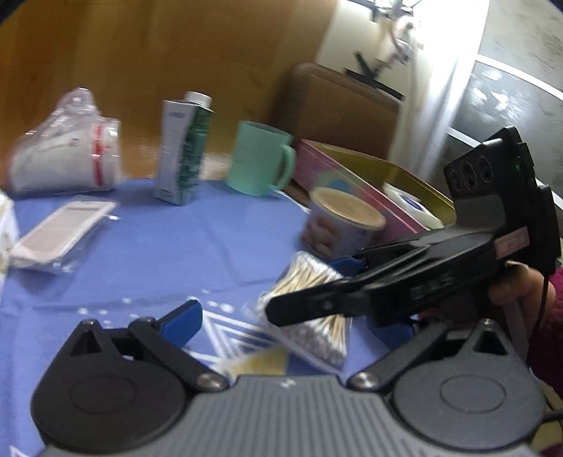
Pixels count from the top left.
Distance of the pink open box seen at 369,190 relative to the spot at pixel 196,47, in metres?
Answer:
Approximately 0.338 m.
distance from the spot at pixel 139,101 to the spot at pixel 110,81, in metres?
Answer:
Approximately 0.061 m.
Out of the spot at pixel 336,205 and the pink open box seen at 369,190, which one is the farther away?
Answer:
The pink open box seen at 369,190.
I need to know which of the spot at pixel 261,368 and the spot at pixel 196,47 is farther from the camera.
Answer:
The spot at pixel 196,47.
Which one is closer up, the spot at pixel 139,101 or the spot at pixel 110,81?
Answer:
The spot at pixel 110,81.
How far does the spot at pixel 367,126 lie from the point of view of this shot, in metres?
Answer:
Approximately 0.542 m.
